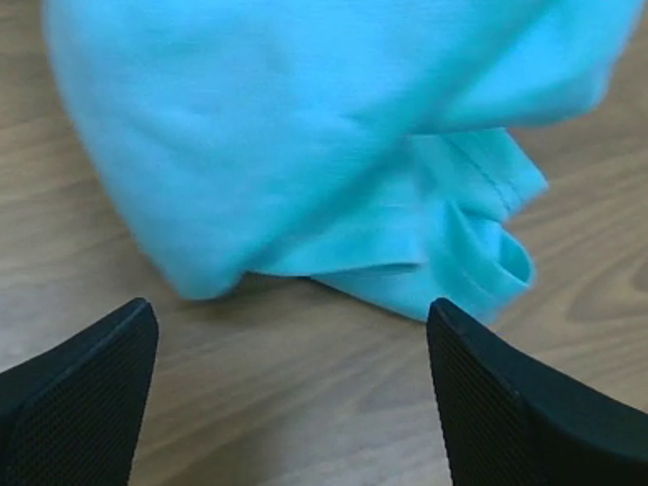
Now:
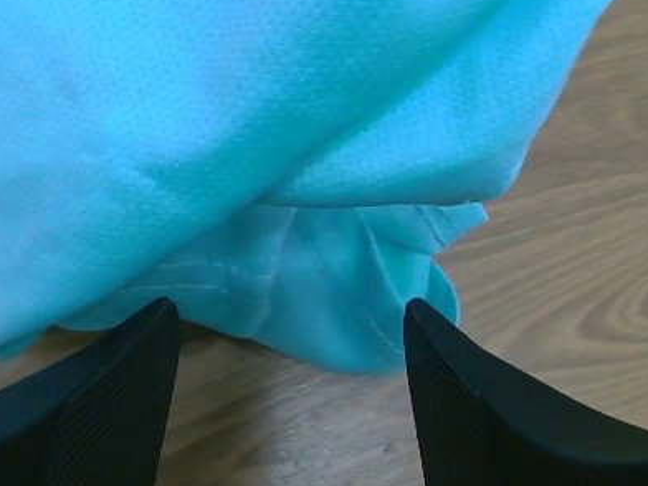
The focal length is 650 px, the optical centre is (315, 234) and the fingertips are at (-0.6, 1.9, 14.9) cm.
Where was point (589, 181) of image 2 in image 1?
[625, 155]
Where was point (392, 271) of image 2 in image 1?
[475, 234]
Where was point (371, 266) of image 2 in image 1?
[457, 231]
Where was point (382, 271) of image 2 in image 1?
[466, 235]
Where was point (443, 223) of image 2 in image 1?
[511, 193]
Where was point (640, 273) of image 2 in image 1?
out of view
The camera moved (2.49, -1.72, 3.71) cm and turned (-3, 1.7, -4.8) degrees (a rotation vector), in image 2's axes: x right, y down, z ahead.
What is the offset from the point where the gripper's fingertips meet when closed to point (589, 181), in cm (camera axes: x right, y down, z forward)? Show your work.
Match in image 1: (625, 155)
Lens distortion: small
Corrected for the turn = (625, 155) rotated by (3, -1.7, 4.8) degrees = (611, 147)
Shift in y = 147 − 181 = -34 px
Pixels from centre = 147 − 234 = -87 px
Depth = (focal length × move down − pixels from centre × move ahead) ÷ shift = (650 × (-1.72) − (-87) × 3.71) ÷ (-34) = (-1118 − (-322.77)) ÷ (-34) = -795.23 ÷ (-34) = 23.4 cm
Right of the camera = (x − centre x) × depth ÷ focal length = (589 − 315) × 23.4 ÷ 650 = 9.9 cm
Down from the camera = (y − centre y) × depth ÷ focal length = (181 − 234) × 23.4 ÷ 650 = -1.9 cm
From the fingertips = (right, down, depth) − fingertips = (9.9, -1.9, 23.4) − (-0.6, 1.9, 14.9) = (10.5, -3.8, 8.5) cm
Between the fingers? no
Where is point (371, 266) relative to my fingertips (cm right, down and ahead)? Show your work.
Match in image 1: (457, 231)
Lens distortion: small
Corrected for the turn = (457, 231) rotated by (3, -1.7, 4.8) degrees = (438, 208)
Shift in x = 438 − 371 = 67 px
Pixels from centre = 438 − 315 = 123 px
Depth = (focal length × move right − pixels from centre × move ahead) ÷ shift = (650 × 2.49 − 123 × 3.71) ÷ 67 = (1618.5 − 456.33) ÷ 67 = 1162.17 ÷ 67 = 17.3 cm
Right of the camera = (x − centre x) × depth ÷ focal length = (371 − 315) × 17.3 ÷ 650 = 1.5 cm
Down from the camera = (y − centre y) × depth ÷ focal length = (266 − 234) × 17.3 ÷ 650 = 0.9 cm
From the fingertips = (right, down, depth) − fingertips = (1.5, 0.9, 17.3) − (-0.6, 1.9, 14.9) = (2.1, -1.0, 2.4) cm
Between the fingers? no
